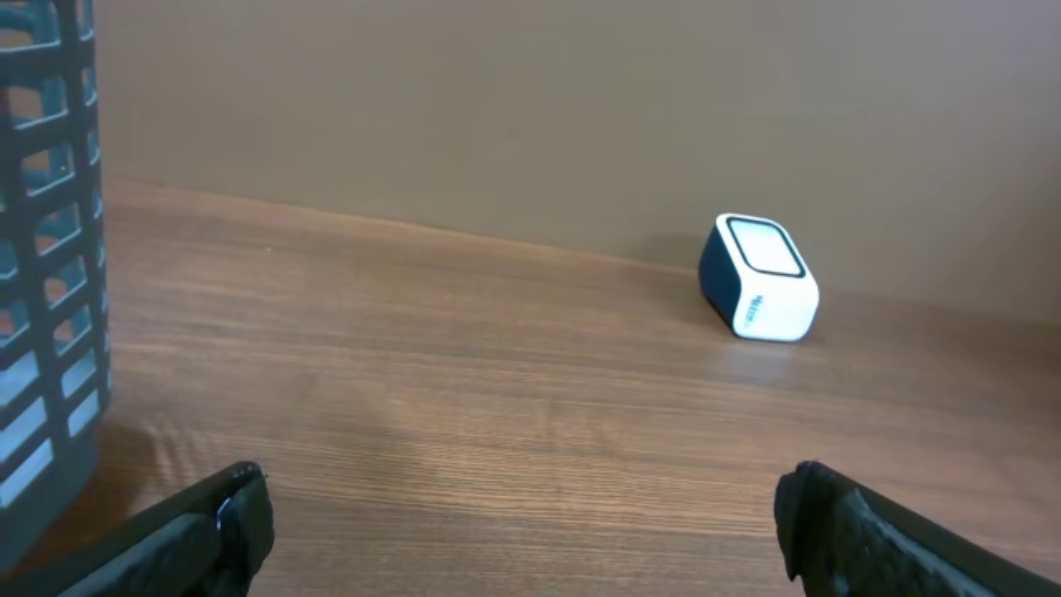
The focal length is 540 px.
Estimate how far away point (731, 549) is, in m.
0.312
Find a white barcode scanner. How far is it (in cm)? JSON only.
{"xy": [756, 281], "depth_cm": 51.7}
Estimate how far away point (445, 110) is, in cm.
55.9
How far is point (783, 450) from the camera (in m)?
0.398
